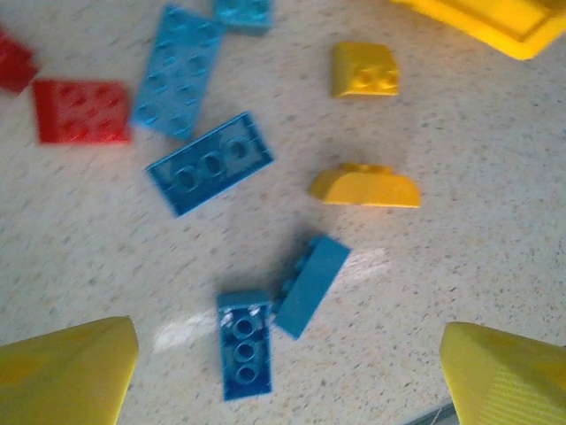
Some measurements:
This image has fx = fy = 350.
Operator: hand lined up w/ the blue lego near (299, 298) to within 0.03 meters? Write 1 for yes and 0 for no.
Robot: 0
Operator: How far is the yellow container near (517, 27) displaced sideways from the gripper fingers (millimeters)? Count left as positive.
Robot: -133
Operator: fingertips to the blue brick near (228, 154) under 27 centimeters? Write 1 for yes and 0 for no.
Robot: 1
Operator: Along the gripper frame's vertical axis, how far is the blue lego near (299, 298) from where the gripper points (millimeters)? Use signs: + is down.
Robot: 66
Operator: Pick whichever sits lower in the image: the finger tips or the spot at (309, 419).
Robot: the spot at (309, 419)
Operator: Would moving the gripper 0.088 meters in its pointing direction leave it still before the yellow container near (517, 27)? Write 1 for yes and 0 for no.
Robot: 1
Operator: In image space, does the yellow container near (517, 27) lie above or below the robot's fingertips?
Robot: above
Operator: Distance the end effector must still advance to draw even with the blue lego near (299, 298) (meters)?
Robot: 0.092
